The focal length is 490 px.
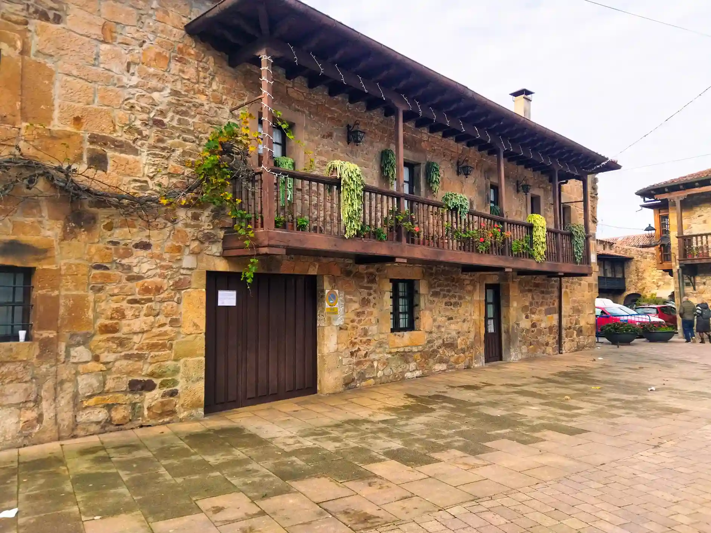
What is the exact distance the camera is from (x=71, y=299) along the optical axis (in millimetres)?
5371

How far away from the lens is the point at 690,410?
6.74m

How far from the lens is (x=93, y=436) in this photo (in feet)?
17.5

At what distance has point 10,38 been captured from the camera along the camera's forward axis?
5.12 m

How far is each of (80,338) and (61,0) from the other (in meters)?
3.73

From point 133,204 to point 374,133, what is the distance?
15.1 ft

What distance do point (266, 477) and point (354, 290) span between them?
14.3 feet

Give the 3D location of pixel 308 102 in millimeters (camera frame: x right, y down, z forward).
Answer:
(-748, -2593, 7816)

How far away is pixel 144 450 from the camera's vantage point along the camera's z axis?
490 cm

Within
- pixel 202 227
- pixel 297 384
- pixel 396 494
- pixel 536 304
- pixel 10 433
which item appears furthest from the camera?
pixel 536 304

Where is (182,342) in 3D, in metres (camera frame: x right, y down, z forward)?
(-2.15, 0.94, 6.15)

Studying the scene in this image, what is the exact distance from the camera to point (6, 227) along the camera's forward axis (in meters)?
5.04

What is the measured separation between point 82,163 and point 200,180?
1.33m

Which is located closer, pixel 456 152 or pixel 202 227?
pixel 202 227

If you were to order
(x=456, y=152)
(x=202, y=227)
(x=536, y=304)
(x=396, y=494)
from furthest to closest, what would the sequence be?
(x=536, y=304), (x=456, y=152), (x=202, y=227), (x=396, y=494)

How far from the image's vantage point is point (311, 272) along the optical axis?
760cm

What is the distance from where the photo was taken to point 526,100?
540 inches

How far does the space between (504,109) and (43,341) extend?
27.0 ft

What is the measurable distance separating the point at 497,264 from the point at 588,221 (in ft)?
15.2

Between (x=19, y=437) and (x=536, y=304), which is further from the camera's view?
(x=536, y=304)

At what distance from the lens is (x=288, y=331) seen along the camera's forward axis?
295 inches

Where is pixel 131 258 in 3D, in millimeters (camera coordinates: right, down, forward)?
(-2621, -88, 5801)

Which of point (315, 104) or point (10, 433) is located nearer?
point (10, 433)
